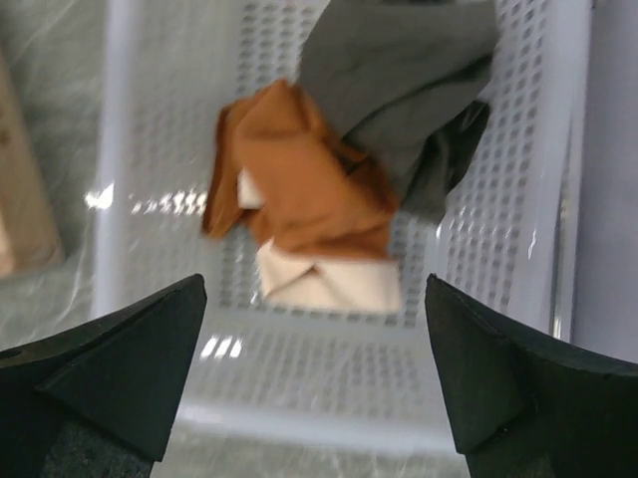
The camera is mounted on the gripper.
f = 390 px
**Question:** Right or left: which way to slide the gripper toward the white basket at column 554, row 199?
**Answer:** It's right for the white basket at column 554, row 199.

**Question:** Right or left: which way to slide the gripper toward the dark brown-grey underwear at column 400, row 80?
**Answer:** It's right for the dark brown-grey underwear at column 400, row 80.

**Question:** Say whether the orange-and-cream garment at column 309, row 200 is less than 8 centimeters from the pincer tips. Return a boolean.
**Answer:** False

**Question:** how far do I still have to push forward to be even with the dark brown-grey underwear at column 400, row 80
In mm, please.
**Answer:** It's 139 millimeters.

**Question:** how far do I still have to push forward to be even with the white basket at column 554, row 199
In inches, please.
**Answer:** Close to 3.2 inches.

